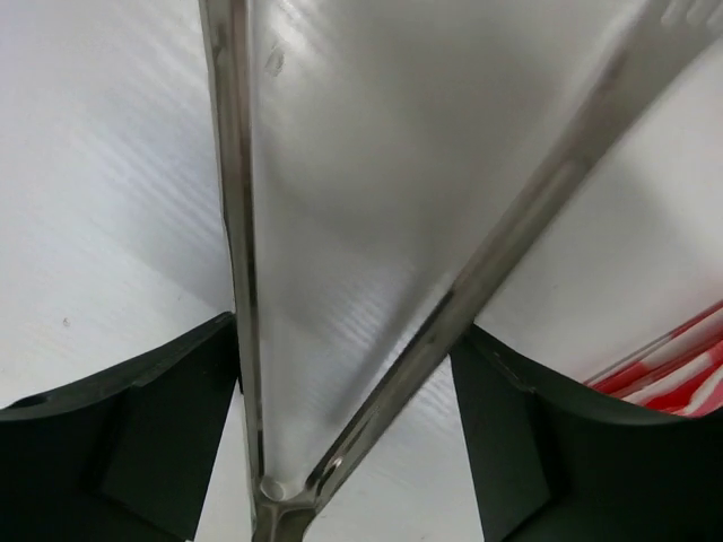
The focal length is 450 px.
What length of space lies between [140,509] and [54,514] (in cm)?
2.2

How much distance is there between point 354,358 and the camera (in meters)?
0.159

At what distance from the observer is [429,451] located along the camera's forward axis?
0.596ft

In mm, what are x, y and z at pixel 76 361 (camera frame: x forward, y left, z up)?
(162, 105, -32)

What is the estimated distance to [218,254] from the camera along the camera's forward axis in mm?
139

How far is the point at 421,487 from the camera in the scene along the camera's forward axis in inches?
7.61

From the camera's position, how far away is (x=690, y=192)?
126 millimetres

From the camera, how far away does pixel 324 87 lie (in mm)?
114

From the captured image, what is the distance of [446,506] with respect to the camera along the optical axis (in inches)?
7.86

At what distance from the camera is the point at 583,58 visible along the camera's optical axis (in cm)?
10.9

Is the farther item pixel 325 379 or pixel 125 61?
pixel 325 379

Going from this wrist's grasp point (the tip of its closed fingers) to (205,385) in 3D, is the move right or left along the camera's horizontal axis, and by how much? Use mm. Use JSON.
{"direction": "left", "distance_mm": 36}

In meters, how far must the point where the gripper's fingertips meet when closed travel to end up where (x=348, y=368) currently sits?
0.021

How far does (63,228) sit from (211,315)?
52 millimetres

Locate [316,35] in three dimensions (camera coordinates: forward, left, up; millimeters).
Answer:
(108, 11, 59)

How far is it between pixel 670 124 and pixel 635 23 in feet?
0.096

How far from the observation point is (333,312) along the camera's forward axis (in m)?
0.149

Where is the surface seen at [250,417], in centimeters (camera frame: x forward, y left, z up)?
(17.4, 4.4, -5.6)

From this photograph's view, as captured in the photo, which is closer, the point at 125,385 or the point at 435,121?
the point at 125,385

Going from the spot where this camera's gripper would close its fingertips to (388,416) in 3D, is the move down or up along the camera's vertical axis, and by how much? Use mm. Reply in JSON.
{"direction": "down", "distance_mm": 38}

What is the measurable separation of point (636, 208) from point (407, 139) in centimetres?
7.1

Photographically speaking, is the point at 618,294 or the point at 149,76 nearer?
the point at 149,76

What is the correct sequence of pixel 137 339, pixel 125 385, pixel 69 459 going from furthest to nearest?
pixel 137 339 → pixel 125 385 → pixel 69 459

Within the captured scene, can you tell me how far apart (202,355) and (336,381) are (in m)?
0.060

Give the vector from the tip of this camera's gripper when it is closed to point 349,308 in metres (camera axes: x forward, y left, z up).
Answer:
(-0.001, -0.002, 0.005)

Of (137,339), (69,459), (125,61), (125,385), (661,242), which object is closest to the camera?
(69,459)
